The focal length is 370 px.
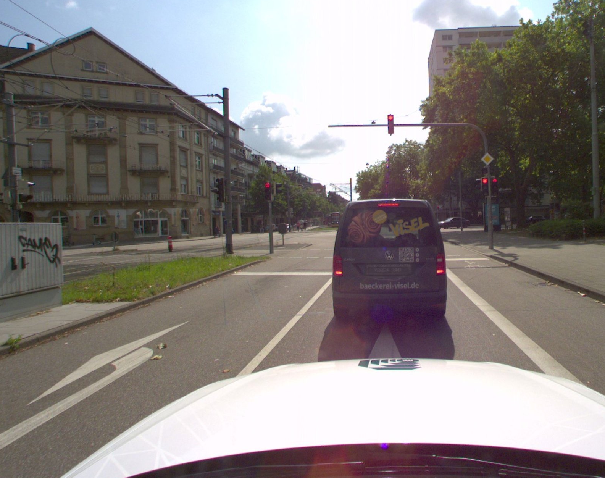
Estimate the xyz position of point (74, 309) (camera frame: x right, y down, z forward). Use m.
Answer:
(-3.61, 1.11, 7.19)

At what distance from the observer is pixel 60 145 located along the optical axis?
47.5 metres

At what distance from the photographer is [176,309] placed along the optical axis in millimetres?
7103

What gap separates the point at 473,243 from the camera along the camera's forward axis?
59.7ft

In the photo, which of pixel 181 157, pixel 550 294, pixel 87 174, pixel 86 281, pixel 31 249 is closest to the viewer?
pixel 550 294

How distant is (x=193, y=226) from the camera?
53.7 m

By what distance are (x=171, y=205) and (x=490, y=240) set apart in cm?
4031

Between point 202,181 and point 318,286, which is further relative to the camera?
point 202,181

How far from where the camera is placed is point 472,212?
70151 millimetres

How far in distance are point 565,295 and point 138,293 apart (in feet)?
26.7

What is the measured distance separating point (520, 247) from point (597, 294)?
30.8ft

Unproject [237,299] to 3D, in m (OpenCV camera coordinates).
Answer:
(-1.13, 1.13, 7.61)

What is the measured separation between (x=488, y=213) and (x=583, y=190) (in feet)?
47.9

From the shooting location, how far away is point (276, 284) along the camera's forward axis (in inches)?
355

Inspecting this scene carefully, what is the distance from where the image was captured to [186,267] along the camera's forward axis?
11.4 m

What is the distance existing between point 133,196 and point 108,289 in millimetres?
42630

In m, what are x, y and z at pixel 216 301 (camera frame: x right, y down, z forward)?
(-1.50, 1.14, 7.62)

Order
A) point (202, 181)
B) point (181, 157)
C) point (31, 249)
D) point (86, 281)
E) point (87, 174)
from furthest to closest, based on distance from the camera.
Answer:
point (202, 181) > point (181, 157) > point (87, 174) > point (86, 281) > point (31, 249)

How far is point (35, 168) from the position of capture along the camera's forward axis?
1860 inches

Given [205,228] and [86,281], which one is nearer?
[86,281]

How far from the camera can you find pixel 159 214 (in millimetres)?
49760

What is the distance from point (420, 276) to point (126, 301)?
17.8ft

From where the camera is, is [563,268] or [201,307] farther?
[563,268]
